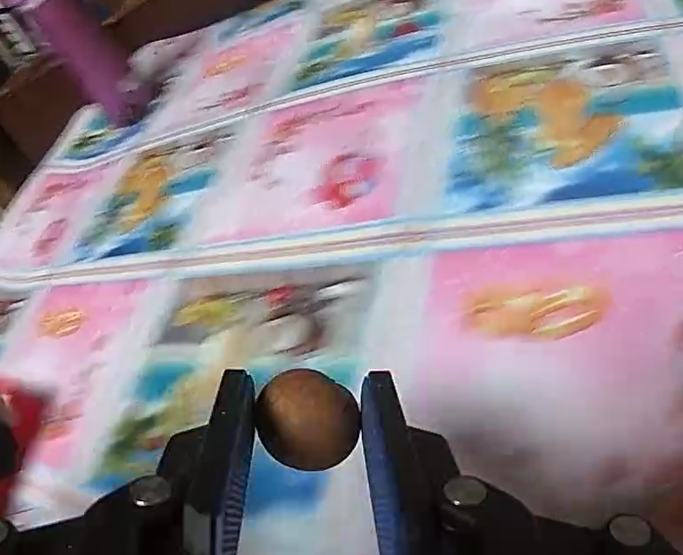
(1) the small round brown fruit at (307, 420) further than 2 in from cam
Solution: Yes
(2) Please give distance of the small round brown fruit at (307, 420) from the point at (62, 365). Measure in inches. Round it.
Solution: Close to 10 in.
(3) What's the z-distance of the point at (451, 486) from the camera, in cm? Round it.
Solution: Around 8 cm.
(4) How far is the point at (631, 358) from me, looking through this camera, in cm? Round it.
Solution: 17 cm.
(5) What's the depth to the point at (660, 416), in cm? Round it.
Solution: About 15 cm.
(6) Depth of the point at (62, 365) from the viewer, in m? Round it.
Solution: It's about 0.30 m away.
